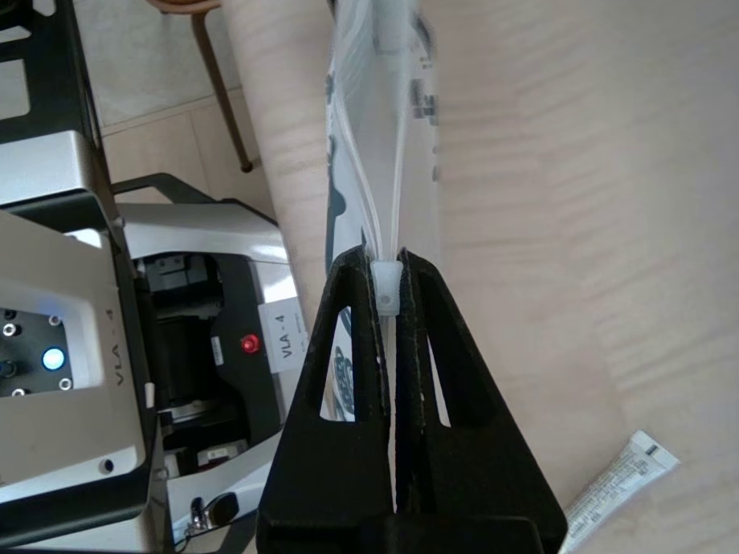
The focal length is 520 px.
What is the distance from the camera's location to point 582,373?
247mm

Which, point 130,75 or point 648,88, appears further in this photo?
point 130,75

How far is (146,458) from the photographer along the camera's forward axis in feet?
1.334

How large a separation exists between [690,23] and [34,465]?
0.408m

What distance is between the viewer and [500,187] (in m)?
0.260

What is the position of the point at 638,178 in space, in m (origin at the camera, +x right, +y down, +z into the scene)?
(0.132, -0.048, 0.262)

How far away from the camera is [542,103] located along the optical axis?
0.876ft

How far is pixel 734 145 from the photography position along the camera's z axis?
0.871 ft

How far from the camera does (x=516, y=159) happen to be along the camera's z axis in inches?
10.33

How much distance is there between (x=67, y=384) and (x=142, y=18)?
1.018m

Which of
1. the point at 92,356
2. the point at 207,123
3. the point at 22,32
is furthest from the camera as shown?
the point at 207,123

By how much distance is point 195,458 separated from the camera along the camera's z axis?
2.651 feet

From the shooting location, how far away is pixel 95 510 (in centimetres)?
37.9

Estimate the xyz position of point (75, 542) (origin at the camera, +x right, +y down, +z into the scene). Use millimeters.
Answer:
(-218, 196, 364)

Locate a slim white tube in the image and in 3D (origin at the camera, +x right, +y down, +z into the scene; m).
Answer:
(616, 490), at (0.108, 0.093, 0.231)

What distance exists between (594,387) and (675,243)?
0.081m

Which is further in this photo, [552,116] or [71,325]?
[71,325]

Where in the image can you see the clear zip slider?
(386, 288)

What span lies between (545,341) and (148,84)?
1.118 m
